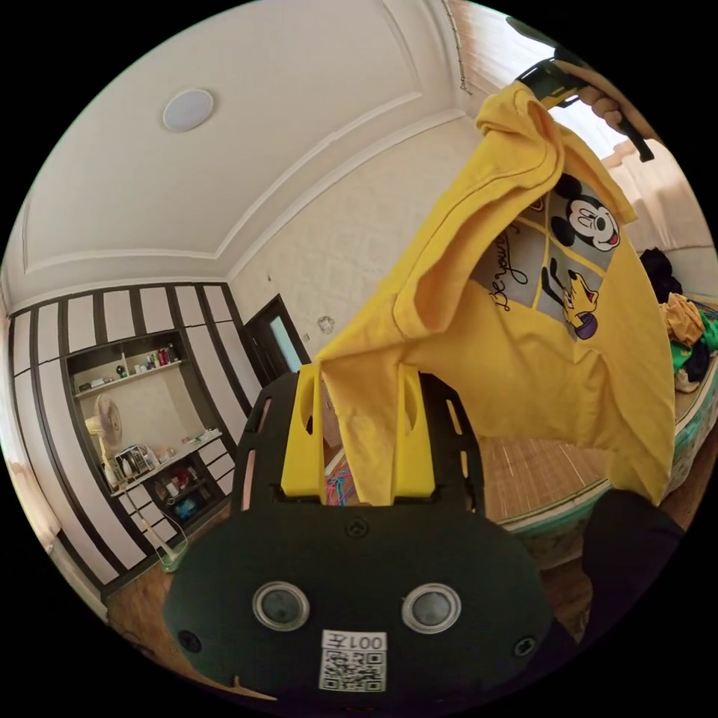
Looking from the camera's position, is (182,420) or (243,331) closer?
(182,420)

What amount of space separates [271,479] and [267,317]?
352.8 centimetres

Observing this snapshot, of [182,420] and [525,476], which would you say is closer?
[525,476]

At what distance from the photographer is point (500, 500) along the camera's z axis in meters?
0.378

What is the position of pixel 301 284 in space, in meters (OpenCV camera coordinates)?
(-0.846, -1.103, 2.749)

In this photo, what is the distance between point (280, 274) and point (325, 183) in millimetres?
1458

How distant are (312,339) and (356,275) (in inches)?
43.29

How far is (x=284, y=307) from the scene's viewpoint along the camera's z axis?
9.734 ft

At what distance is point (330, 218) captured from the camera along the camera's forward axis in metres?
2.348

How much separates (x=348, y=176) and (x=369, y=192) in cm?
43.4

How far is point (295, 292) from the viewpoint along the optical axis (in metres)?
2.818

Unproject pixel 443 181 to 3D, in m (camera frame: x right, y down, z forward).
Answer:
(0.936, -2.089, 1.764)

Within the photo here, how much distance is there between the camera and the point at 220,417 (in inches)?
103.18

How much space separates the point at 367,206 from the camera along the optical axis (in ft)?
7.062

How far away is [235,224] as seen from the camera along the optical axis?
227.7cm

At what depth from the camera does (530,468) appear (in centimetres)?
40.5

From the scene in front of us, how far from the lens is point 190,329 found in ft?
8.401

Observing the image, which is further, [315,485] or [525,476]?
[525,476]

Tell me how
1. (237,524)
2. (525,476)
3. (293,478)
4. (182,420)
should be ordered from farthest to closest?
(182,420), (525,476), (293,478), (237,524)

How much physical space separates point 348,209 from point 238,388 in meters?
3.059

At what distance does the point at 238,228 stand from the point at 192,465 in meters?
3.415

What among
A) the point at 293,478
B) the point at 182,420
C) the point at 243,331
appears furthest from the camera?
the point at 243,331

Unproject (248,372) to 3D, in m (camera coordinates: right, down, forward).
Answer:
(-1.921, 0.153, 3.252)
